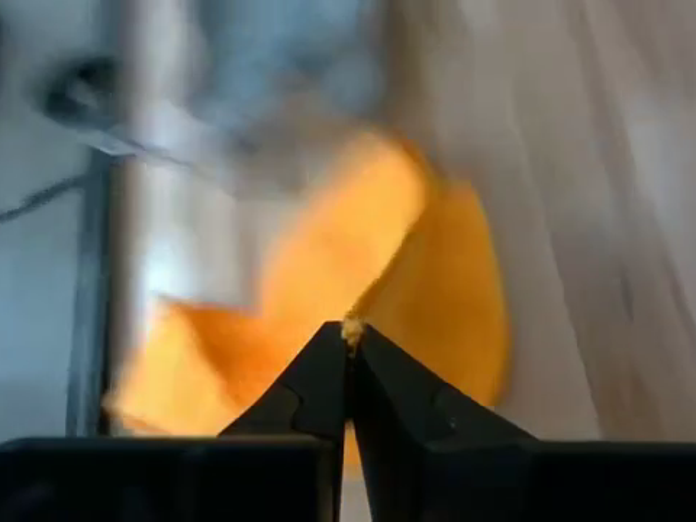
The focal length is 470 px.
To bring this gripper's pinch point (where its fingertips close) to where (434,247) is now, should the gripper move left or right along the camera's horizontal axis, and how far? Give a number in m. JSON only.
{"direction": "right", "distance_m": 0.042}

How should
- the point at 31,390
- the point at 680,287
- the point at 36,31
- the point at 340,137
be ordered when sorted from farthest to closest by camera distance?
1. the point at 36,31
2. the point at 31,390
3. the point at 340,137
4. the point at 680,287

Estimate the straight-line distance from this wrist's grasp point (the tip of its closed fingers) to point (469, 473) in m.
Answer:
0.065

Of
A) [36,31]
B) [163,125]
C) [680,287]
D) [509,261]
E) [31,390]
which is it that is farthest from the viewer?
[36,31]

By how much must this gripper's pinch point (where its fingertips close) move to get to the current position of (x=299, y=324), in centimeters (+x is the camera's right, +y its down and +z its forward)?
(-3.0, 1.6, 15.7)

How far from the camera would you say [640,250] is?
220 mm

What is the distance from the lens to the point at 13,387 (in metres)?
1.897

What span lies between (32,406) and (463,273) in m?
2.161

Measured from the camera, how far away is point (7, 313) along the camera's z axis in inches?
80.23

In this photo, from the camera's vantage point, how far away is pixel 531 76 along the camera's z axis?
0.262 m

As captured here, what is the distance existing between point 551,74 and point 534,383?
161 millimetres

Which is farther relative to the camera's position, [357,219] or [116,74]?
[116,74]

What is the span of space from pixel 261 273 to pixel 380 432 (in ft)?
0.809

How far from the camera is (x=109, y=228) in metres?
0.392

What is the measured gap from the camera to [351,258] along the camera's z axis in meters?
0.255

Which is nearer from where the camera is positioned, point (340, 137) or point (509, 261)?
point (509, 261)

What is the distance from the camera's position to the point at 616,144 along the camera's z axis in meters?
0.235

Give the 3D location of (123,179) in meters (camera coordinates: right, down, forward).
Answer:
(-0.201, -0.074, 0.407)

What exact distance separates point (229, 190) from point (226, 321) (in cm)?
10.4

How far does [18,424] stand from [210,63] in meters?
2.095

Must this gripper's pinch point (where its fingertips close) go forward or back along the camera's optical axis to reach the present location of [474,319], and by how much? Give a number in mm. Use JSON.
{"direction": "forward", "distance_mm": 123}

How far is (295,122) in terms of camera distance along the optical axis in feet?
1.082

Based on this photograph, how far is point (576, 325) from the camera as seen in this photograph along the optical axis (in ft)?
0.735

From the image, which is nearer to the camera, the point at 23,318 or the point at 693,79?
the point at 693,79

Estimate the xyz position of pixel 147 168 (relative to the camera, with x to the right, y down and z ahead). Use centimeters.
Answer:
(-17.4, -8.0, 39.5)

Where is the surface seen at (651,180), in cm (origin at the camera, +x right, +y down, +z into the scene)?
(13.8, -3.7, 22.5)

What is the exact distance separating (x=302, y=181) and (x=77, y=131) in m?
0.280
